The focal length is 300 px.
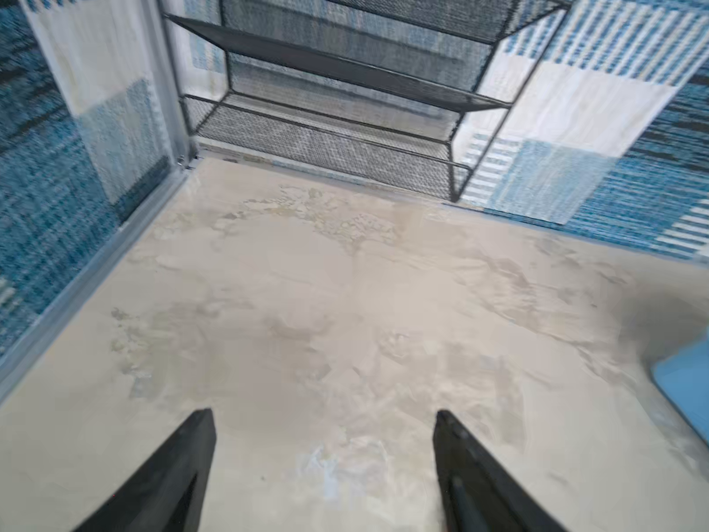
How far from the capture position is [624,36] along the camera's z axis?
0.361 meters

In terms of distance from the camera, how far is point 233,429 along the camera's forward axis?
0.752 feet

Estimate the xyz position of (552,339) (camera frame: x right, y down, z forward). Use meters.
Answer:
(0.214, 0.074, 0.356)

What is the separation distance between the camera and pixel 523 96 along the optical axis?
0.408 metres

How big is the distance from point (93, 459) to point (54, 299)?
0.680 ft

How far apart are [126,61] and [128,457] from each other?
1.338ft

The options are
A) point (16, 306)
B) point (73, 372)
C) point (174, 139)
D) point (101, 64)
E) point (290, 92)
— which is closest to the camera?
point (73, 372)

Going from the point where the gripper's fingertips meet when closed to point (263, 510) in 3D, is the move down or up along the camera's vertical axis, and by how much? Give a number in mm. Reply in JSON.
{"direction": "down", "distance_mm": 110}

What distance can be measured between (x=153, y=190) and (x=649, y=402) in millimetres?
654

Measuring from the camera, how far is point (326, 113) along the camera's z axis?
413 millimetres

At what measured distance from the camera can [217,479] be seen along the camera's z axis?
20.8 centimetres

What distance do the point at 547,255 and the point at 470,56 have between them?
0.270 meters

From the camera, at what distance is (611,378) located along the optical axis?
33.9cm

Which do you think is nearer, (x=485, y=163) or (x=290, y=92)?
(x=290, y=92)

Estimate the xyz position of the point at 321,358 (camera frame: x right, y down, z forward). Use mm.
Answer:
(-33, 81, 282)

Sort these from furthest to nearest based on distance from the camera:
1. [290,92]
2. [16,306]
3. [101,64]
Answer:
[290,92] → [101,64] → [16,306]

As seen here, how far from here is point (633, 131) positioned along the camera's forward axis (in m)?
0.428

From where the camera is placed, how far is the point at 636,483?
278 mm

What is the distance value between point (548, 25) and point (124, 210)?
572 millimetres

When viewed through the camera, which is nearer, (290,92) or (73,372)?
(73,372)

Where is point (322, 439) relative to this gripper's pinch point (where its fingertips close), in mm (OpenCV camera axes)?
(-15, 81, 146)

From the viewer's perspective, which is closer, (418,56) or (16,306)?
(16,306)

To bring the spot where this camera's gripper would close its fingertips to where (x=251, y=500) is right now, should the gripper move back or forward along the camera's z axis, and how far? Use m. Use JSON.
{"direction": "forward", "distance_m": 0.112}

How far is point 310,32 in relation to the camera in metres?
0.361

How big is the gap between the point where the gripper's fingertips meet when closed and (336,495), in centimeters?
16.6

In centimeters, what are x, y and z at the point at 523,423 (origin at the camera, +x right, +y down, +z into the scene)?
(14.9, 13.0, 28.8)

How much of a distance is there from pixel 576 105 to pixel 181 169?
0.563 m
